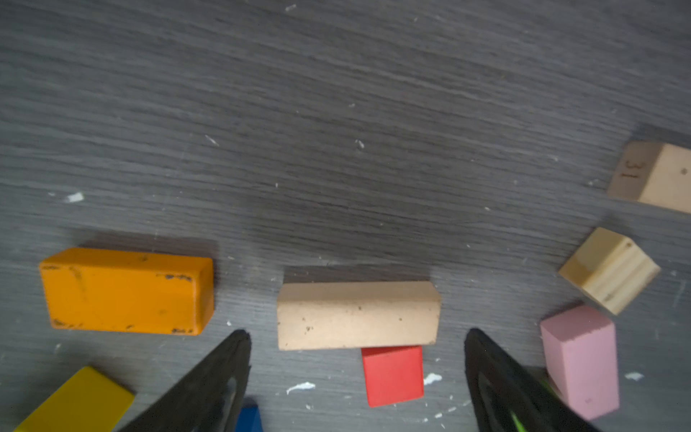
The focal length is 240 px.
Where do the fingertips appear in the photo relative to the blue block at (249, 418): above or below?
Above.
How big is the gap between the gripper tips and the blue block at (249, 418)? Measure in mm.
Approximately 80 millimeters.
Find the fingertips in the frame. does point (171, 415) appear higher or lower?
Lower.
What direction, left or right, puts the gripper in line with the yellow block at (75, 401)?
Left.
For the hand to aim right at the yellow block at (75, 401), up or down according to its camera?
Down.
